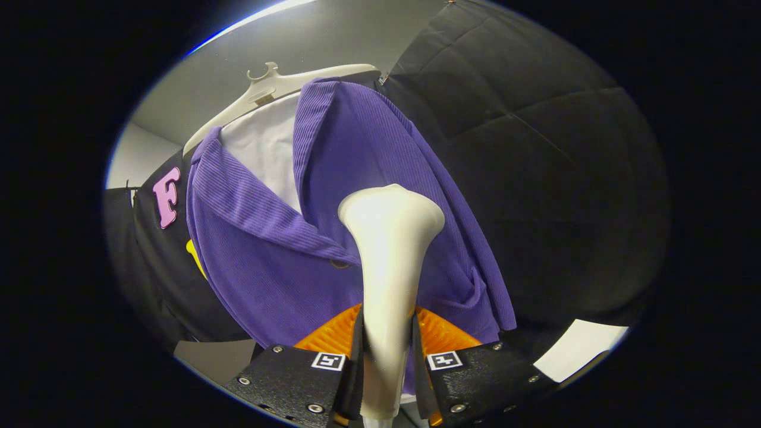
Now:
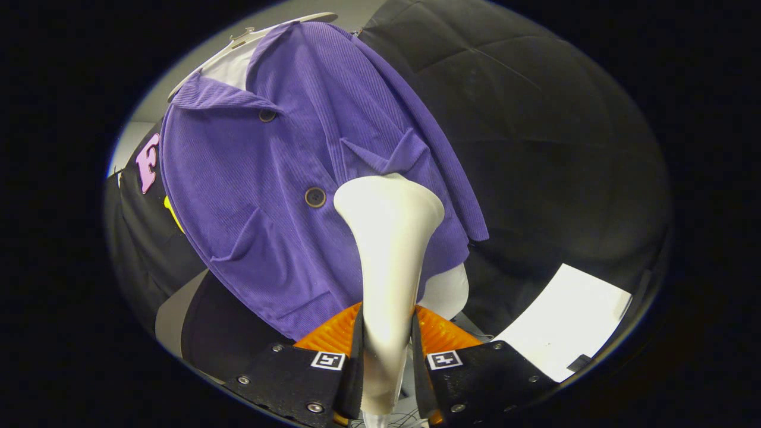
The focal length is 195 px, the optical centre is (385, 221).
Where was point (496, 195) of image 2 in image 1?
[522, 267]
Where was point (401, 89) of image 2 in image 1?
[484, 253]
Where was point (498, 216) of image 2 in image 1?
[522, 286]
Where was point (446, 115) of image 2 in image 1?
[478, 191]
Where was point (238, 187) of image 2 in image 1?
hidden
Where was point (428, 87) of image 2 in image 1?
[461, 159]
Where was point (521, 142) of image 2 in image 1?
[549, 220]
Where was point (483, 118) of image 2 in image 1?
[515, 196]
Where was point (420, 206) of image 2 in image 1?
moved
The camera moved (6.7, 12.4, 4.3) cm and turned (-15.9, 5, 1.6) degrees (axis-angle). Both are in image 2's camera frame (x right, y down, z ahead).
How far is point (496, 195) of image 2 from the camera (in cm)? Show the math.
Match in image 1: (522, 267)
Lens distortion: too large to triangulate
Estimated depth ≈ 62.6 cm
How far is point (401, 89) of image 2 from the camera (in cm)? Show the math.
Match in image 1: (484, 253)
Lens distortion: too large to triangulate
Estimated depth ≈ 14.0 cm
